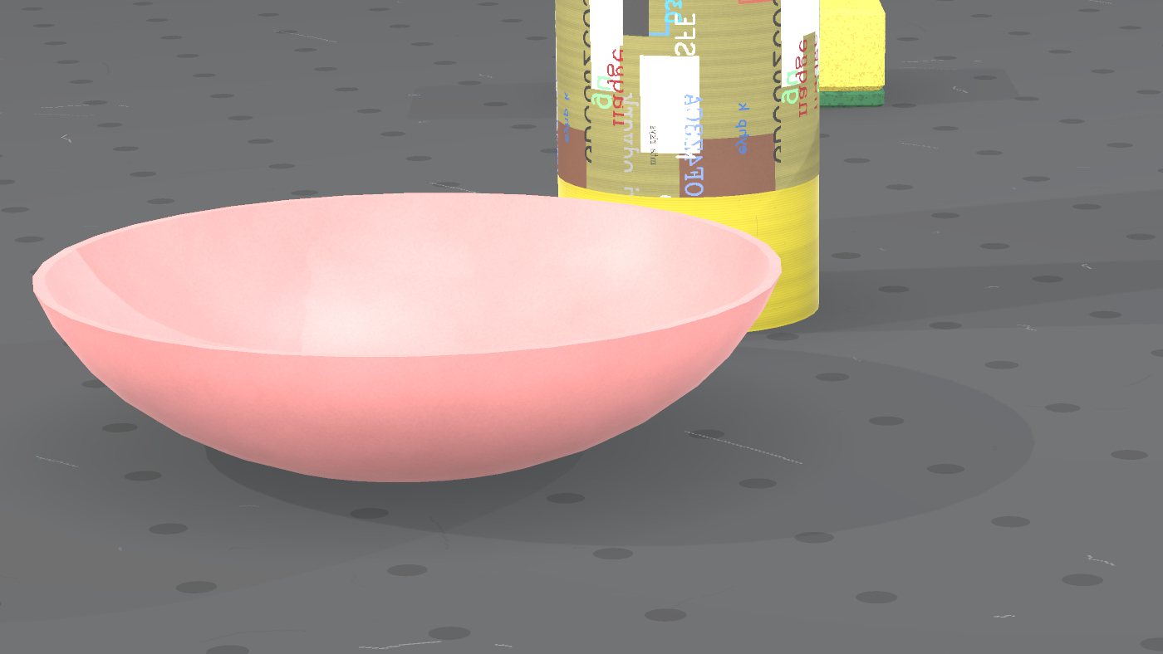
The spot at 686,41 has a depth from the camera of 43.2 in.
By my estimate, the bowl located at 408,305 is 42.5 in from the camera.
The spot at 643,274 lies at roughly 41.8 in from the camera.
The camera depth at the spot at 797,216 is 44.3 in.
The distance between the lens and the spot at 304,290 is 42.4 in.
Between the spot at 865,9 and the spot at 154,463, the nearer to the camera turns out to be the spot at 154,463.
